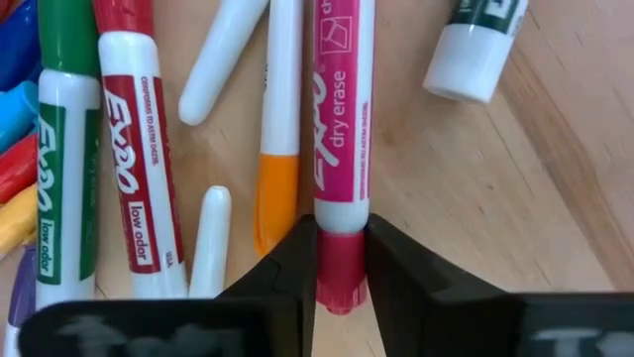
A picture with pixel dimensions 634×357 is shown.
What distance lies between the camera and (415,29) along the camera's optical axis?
96 millimetres

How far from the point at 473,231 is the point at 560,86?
5.0 centimetres

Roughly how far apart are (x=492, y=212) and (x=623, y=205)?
0.037m

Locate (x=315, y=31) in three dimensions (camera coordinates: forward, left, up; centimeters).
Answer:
(8.8, 0.0, 4.0)

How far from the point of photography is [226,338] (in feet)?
0.118

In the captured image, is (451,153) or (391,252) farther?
(451,153)

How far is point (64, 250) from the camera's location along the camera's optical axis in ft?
0.369

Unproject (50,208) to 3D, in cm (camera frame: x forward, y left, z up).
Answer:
(10.8, 9.0, -1.1)

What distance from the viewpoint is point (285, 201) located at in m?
0.103

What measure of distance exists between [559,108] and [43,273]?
0.586 feet

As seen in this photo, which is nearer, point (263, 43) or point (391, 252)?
point (391, 252)

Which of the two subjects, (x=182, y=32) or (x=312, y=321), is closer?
(x=312, y=321)

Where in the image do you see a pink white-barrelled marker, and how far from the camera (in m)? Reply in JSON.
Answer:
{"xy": [341, 99], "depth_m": 0.086}

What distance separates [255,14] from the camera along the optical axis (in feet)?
0.315

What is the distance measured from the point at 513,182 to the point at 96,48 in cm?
13.9

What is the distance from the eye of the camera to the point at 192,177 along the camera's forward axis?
11.6 centimetres

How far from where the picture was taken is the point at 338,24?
0.273ft

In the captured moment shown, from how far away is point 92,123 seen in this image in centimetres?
10.9
